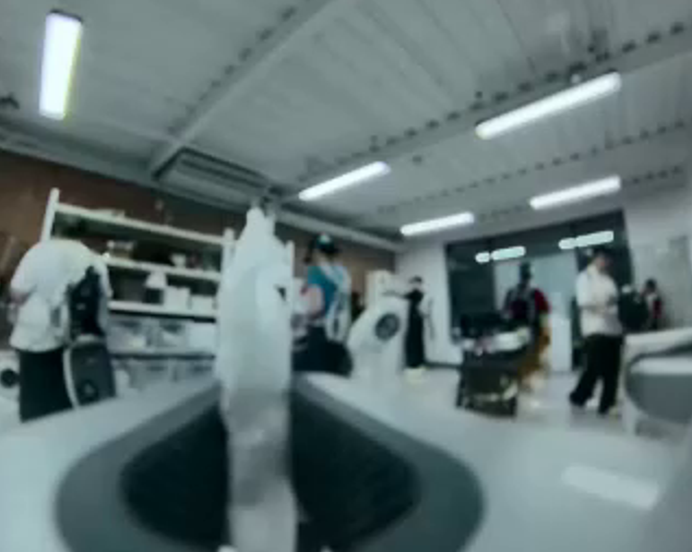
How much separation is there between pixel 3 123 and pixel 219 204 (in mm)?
2842

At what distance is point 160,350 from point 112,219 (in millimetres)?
1368

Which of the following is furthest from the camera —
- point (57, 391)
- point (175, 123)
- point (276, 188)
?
point (276, 188)

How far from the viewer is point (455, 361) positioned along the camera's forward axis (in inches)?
255.04

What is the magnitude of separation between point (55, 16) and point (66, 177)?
2.272 meters

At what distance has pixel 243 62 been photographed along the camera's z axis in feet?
6.441

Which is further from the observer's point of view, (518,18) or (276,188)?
(276,188)

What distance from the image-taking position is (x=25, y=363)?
48.03 inches

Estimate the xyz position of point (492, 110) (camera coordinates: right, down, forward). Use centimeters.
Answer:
(137.8, -141.6, 271.9)

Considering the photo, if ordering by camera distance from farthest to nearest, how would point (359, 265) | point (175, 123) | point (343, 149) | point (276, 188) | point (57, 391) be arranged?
1. point (359, 265)
2. point (276, 188)
3. point (343, 149)
4. point (175, 123)
5. point (57, 391)

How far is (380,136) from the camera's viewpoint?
3.277 meters

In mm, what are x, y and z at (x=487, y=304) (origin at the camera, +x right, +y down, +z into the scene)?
(2674, 570, 6325)

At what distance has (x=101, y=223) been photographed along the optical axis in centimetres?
256.6

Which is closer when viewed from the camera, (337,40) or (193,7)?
(193,7)

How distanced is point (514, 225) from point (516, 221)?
92 millimetres

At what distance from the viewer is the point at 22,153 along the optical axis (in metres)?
2.167

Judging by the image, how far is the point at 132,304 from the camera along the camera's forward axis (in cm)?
264.5

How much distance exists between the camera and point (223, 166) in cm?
330.3

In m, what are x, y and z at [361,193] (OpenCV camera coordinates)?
(0.258, -1.247, 4.948)

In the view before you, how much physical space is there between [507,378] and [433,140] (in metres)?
2.178

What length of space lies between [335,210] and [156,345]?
12.382 feet

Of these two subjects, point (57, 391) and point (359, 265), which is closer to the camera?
point (57, 391)

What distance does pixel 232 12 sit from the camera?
1.537 meters
